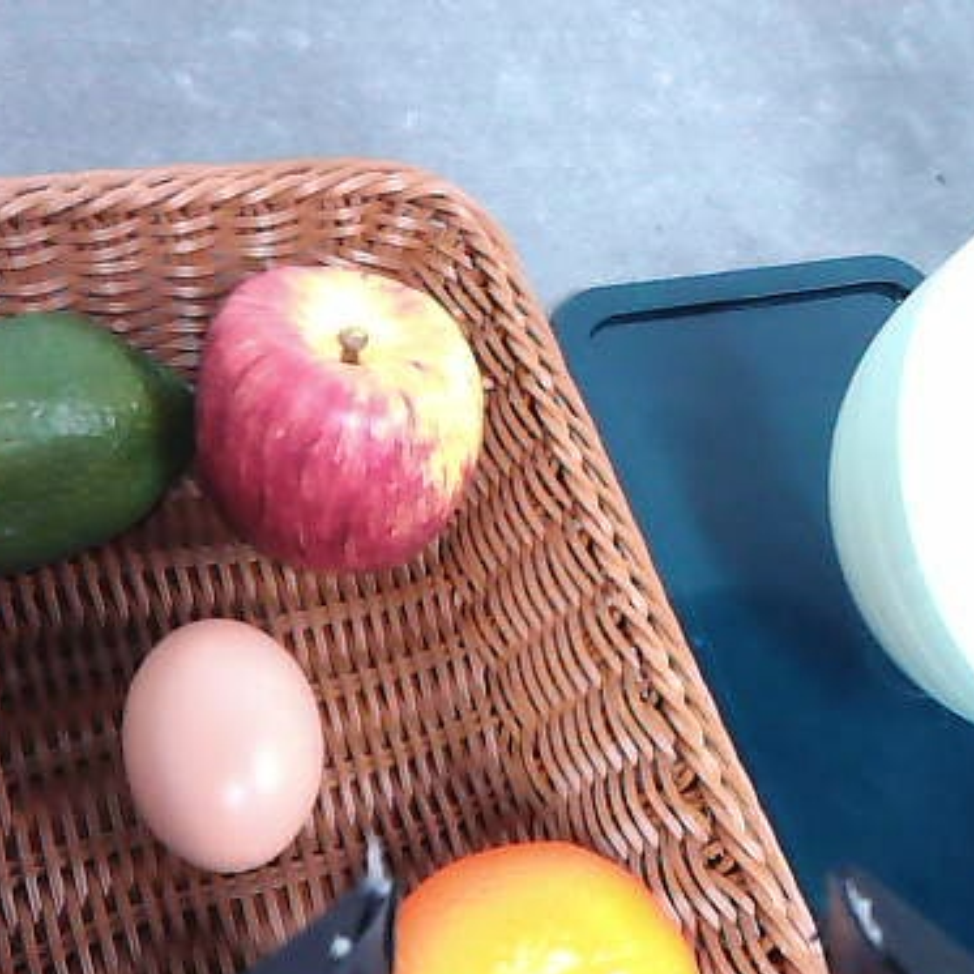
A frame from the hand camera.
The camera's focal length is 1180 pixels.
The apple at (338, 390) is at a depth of 10.8 inches.
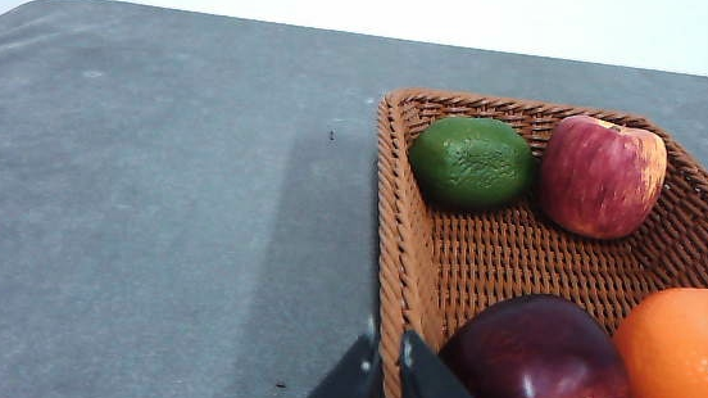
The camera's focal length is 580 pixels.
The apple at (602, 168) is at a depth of 12.9 inches.
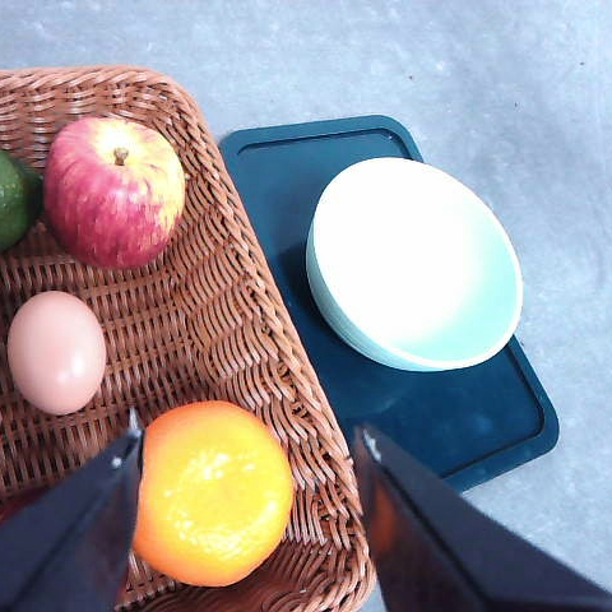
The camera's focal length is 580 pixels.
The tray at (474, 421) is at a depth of 14.8 inches.
